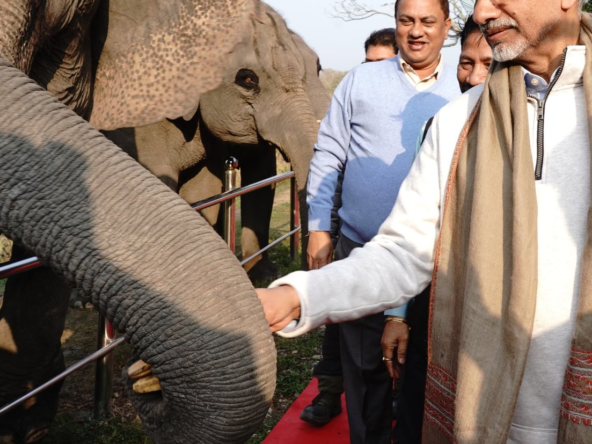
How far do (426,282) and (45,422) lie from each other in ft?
9.52

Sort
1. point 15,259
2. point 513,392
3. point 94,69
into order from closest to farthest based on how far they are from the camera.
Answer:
point 513,392 < point 94,69 < point 15,259

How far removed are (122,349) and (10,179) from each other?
416cm

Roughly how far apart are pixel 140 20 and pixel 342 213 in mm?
1436

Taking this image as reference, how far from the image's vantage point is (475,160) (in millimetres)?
1870

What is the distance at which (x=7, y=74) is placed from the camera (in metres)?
2.06

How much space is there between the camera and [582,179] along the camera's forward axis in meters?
1.74

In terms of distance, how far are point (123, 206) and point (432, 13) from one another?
6.89ft

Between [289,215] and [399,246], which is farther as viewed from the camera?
[289,215]

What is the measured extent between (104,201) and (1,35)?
1005 millimetres

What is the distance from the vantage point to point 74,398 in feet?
16.6

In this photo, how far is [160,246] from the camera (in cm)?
183

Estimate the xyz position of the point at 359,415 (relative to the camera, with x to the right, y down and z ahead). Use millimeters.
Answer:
(279, 832, 3158)

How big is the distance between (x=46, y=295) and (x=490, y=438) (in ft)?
9.96

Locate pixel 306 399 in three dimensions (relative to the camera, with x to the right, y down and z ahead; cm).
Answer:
(7, 109, 452)

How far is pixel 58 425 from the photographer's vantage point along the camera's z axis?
14.9 ft

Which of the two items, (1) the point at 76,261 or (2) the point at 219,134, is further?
(2) the point at 219,134

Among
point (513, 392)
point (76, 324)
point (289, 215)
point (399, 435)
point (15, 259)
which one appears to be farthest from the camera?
point (289, 215)

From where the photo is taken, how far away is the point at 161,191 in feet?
6.35

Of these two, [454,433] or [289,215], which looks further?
[289,215]

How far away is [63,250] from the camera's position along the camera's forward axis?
1.86 meters

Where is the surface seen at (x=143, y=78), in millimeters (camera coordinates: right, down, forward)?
(-767, -733, 3821)

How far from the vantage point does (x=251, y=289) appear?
1.79 meters
